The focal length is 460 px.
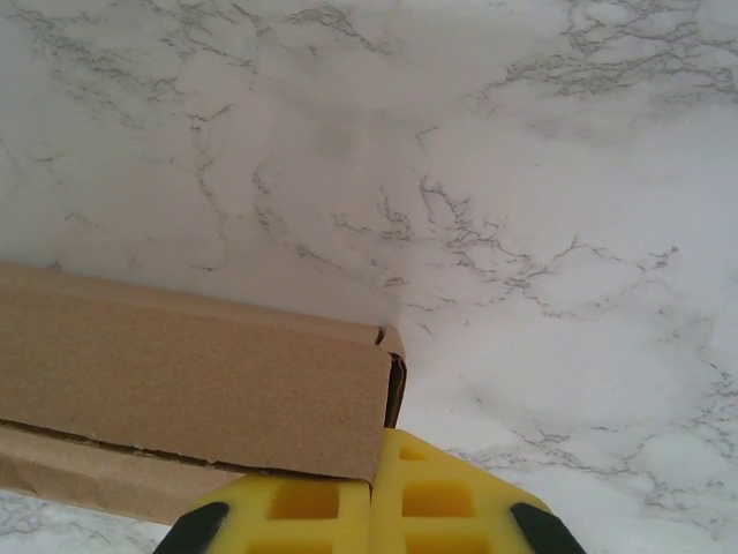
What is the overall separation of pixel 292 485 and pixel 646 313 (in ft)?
0.820

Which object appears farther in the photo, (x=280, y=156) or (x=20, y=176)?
(x=20, y=176)

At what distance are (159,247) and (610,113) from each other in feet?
0.918

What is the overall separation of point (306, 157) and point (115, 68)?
13.7 cm

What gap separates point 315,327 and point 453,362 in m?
0.085

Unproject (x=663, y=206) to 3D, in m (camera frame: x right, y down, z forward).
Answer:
(0.165, -0.042, 0.251)

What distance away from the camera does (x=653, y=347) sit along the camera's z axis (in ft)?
0.839

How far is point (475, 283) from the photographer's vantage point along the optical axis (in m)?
0.265

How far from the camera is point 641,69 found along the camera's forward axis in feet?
0.817

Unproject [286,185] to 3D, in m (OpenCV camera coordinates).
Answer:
(-0.050, -0.058, 0.275)

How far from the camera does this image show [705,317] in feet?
0.826

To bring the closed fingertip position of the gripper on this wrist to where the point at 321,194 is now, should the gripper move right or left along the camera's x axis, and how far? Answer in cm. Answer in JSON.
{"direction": "left", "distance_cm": 2.9}

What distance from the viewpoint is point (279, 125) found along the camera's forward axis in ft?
0.899

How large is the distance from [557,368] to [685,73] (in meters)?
0.178

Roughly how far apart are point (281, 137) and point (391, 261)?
100 mm

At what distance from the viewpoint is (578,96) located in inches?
9.99

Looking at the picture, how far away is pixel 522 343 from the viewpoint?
0.866ft

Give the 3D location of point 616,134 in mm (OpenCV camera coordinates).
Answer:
(139, -82, 252)

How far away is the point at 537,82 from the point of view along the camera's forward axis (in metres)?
0.256

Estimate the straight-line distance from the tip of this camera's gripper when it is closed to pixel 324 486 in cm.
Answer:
2.3

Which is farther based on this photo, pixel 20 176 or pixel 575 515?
pixel 20 176

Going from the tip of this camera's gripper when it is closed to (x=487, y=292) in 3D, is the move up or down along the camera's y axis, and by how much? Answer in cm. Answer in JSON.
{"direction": "up", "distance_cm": 2.9}

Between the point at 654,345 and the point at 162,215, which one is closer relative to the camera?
the point at 654,345

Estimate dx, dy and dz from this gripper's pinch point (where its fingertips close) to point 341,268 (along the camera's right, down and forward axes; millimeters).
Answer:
(-17, -44, 181)

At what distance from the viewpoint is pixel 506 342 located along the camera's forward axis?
26.5cm
